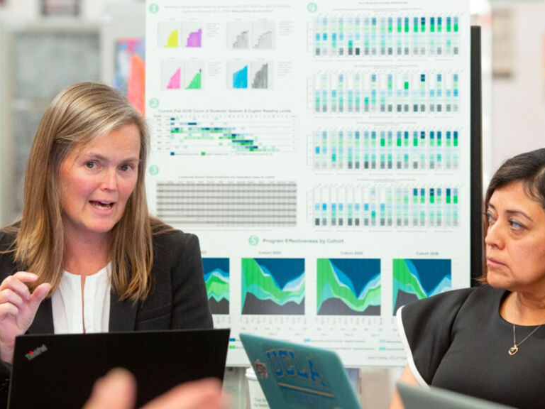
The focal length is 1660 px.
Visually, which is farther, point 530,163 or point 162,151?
point 162,151

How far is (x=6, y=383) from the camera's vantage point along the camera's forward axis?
402 centimetres

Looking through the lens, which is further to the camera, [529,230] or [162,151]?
[162,151]

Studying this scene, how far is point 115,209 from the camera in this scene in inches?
174

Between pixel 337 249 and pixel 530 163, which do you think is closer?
pixel 530 163

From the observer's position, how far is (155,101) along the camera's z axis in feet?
17.7

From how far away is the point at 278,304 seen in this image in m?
5.35

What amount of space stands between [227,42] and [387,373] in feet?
4.82

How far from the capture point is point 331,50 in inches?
210

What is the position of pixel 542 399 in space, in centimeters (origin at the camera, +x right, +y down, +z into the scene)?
(64, 46, 391)

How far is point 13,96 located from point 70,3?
5.50m

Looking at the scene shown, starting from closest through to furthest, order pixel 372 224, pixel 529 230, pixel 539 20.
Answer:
pixel 529 230 → pixel 372 224 → pixel 539 20

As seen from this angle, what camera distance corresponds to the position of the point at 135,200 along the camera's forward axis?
458cm

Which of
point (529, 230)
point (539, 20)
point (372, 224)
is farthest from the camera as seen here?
point (539, 20)

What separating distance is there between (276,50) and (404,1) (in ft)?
1.45

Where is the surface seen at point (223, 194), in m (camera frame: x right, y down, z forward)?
(-0.16, -0.03, 5.36)

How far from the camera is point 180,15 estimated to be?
539cm

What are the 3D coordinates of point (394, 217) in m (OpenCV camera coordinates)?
(0.39, 0.04, 5.30)

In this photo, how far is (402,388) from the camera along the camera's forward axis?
2811 millimetres

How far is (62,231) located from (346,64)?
1.32 meters

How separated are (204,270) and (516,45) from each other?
8.20m

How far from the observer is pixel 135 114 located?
452 centimetres

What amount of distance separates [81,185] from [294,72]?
1215mm
